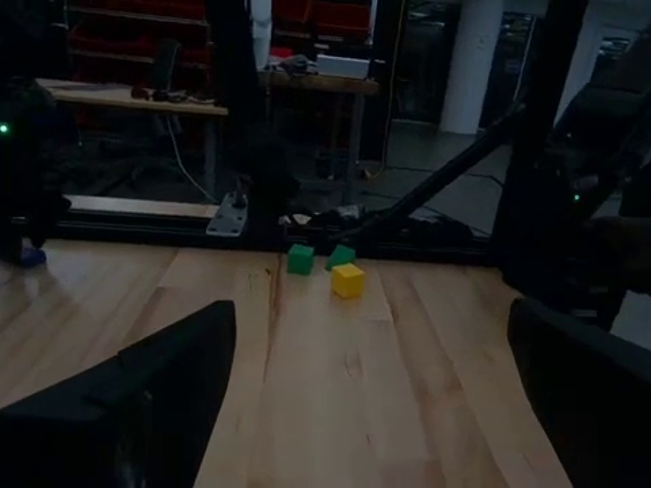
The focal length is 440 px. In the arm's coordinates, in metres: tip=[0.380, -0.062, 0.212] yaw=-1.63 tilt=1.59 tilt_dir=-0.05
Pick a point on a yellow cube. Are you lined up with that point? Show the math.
Yellow cube: pixel (346, 275)
Going straight down, the gripper lands: below the image
Error right in the image ≈ 0.013 m
Error up in the image ≈ 0.402 m
Image right, in the arm's axes = (cos(yaw), sin(yaw)) = (cos(-1.63), sin(-1.63)) = (-0.059, -0.998)
Image up, in the arm's axes = (-sin(yaw), cos(yaw)) = (0.998, -0.059)
Move = error right × image right + error up × image up = 0.013 × (-0.059, -0.998) + 0.402 × (0.998, -0.059) = (0.400, -0.037) m
Goal = tip + move = (0.380, -0.062) + (0.400, -0.037) = (0.780, -0.099) m
Length of the move = √(0.400² + (-0.037)²) = 0.402 m
Lined up (within 0.02 m)? 0.402 ≥ 0.02, so no
